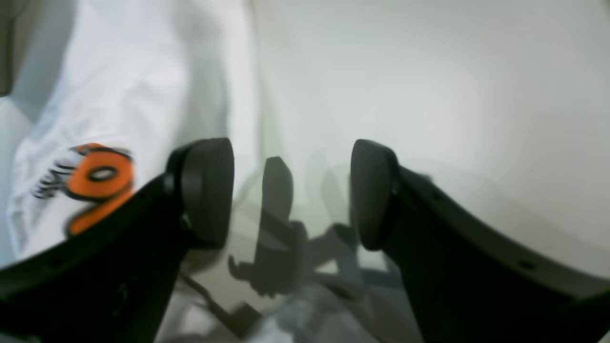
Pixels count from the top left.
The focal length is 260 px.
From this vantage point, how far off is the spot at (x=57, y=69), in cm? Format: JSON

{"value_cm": 26.1}

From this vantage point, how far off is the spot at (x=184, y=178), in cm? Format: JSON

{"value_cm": 7.9}

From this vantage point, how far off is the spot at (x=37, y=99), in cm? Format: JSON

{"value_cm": 27.8}

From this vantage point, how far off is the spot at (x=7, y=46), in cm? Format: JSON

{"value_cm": 30.0}

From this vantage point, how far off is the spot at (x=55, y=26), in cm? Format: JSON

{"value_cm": 25.9}

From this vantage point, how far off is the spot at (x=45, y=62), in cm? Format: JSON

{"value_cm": 26.9}

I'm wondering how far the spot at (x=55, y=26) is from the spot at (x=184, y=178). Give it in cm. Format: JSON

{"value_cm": 31.8}

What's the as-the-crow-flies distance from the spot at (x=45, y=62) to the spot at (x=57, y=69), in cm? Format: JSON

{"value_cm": 2.5}

